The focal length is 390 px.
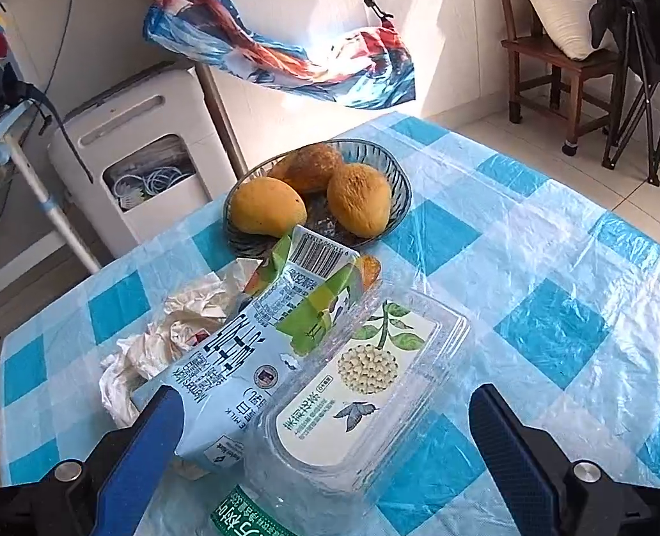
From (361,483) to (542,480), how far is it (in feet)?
0.25

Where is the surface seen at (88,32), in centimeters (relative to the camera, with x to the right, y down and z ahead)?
(-59.0, -58.8, 70.8)

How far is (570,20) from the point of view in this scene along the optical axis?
76.4 centimetres

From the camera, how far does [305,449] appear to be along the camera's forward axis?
13.2 centimetres

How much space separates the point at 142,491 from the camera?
76 millimetres

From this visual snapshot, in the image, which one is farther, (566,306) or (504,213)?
(504,213)

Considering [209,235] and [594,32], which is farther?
[594,32]

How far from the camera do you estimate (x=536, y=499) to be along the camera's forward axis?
0.214ft

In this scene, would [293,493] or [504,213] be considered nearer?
[293,493]

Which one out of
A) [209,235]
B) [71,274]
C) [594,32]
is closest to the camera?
[209,235]

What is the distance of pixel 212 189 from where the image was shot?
89.2 cm

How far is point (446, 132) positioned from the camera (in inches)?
14.13

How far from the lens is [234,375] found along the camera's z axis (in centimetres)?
16.5

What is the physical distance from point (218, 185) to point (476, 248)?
757 mm

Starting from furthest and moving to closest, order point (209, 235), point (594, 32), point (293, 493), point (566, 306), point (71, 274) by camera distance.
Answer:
point (71, 274)
point (594, 32)
point (209, 235)
point (566, 306)
point (293, 493)

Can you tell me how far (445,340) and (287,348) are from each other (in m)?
0.07

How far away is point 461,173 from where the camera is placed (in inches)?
12.33

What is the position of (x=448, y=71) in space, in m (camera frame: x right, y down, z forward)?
(0.352, -0.585, 1.029)

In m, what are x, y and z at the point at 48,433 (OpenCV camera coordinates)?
(-0.203, 0.118, 0.212)

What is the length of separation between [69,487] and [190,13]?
786 mm

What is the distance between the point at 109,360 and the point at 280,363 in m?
0.12

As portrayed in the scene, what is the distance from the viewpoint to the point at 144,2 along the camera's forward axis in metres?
0.74

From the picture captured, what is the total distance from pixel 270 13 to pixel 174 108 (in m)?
0.29
